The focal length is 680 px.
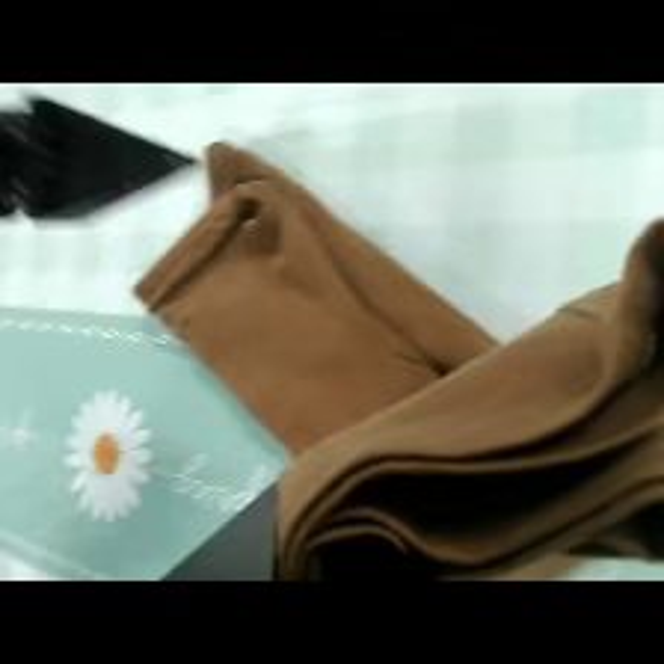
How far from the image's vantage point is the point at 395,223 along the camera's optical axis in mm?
481

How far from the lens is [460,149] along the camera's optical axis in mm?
458

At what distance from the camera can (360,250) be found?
1.566ft

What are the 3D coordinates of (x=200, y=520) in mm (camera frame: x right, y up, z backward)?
(-73, -125, -562)

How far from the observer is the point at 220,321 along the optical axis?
0.547 m

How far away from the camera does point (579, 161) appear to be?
412mm

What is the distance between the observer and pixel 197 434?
0.571 meters

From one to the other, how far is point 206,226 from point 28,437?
31.2 centimetres

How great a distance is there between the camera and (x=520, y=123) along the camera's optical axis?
0.436 m

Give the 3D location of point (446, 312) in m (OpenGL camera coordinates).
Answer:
(0.102, 0.036, -0.440)

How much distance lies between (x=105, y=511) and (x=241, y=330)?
0.753ft

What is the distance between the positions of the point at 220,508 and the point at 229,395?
9.2 centimetres

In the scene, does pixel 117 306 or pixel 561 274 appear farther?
pixel 117 306

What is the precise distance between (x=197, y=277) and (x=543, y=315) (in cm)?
28.4

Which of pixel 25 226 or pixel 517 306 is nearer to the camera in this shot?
pixel 517 306

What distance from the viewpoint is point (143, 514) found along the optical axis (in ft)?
1.966

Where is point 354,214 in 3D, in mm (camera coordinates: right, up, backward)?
(49, 113, -500)

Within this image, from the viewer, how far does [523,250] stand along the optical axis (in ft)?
1.398

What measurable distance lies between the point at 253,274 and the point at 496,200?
19.3 cm

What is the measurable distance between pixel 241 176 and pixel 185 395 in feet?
0.618

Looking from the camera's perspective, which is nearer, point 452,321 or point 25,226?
point 452,321
